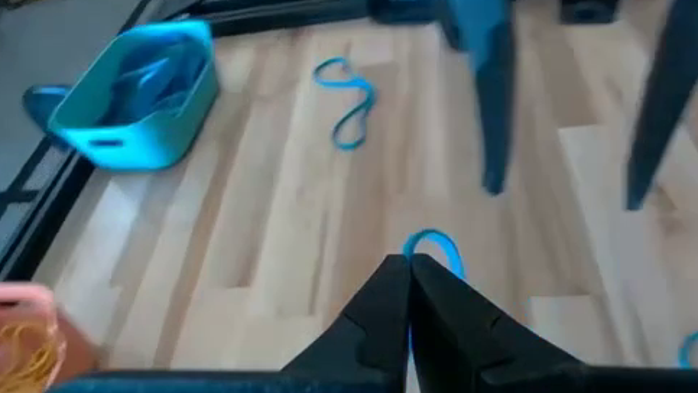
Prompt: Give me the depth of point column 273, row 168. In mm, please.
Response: around 391 millimetres

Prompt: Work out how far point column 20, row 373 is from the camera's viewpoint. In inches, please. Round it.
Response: around 12 inches

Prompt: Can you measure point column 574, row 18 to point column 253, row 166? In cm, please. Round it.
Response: around 28 centimetres

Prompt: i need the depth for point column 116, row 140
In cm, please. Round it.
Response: around 38 centimetres

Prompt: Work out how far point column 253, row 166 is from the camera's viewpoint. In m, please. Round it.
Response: around 0.40 metres

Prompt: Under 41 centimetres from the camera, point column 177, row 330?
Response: yes

